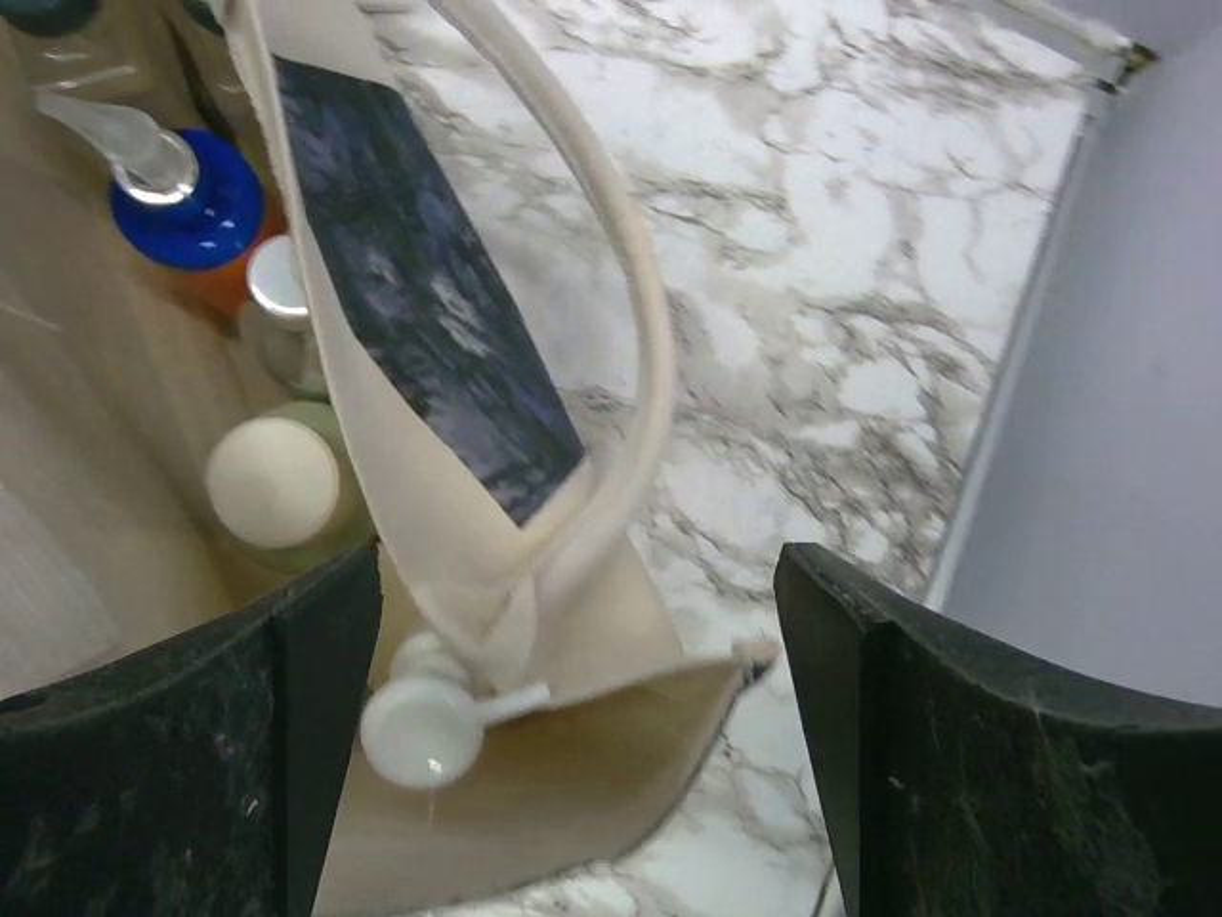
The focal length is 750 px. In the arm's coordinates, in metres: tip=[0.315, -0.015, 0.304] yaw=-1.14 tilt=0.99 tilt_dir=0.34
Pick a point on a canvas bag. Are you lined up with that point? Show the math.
Canvas bag: at (121, 390)
Spot straight below the gripper: (553, 550)
Offset right in the picture ≈ -0.179 m
Offset up in the picture ≈ 0.068 m
Picture right, in the arm's axes = (cos(yaw), sin(yaw)) = (cos(-1.14), sin(-1.14)) = (0.418, -0.909)
Picture up, in the arm's axes = (-sin(yaw), cos(yaw)) = (0.909, 0.418)
Move = offset right * picture right + offset up * picture up = -0.179 * (0.418, -0.909) + 0.068 * (0.909, 0.418) = (-0.013, 0.191) m
Target = tip + move = (0.315, -0.015) + (-0.013, 0.191) = (0.302, 0.176) m
Length of the move = sqrt((-0.013)^2 + 0.191^2) = 0.191 m
Lined up (within 0.02 m)? 0.191 >= 0.02, so no
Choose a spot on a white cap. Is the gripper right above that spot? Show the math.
White cap: at (273, 482)
Spot straight below the gripper: (553, 550)
Offset right in the picture ≈ -0.097 m
Offset up in the picture ≈ 0.025 m
Picture right, in the arm's axes = (cos(yaw), sin(yaw)) = (cos(-1.14), sin(-1.14)) = (0.418, -0.909)
Picture up, in the arm's axes = (-sin(yaw), cos(yaw)) = (0.909, 0.418)
Move = offset right * picture right + offset up * picture up = -0.097 * (0.418, -0.909) + 0.025 * (0.909, 0.418) = (-0.018, 0.099) m
Target = tip + move = (0.315, -0.015) + (-0.018, 0.099) = (0.297, 0.084) m
Length of the move = sqrt((-0.018)^2 + 0.099^2) = 0.101 m
Lined up (within 0.02 m)? 0.101 >= 0.02, so no
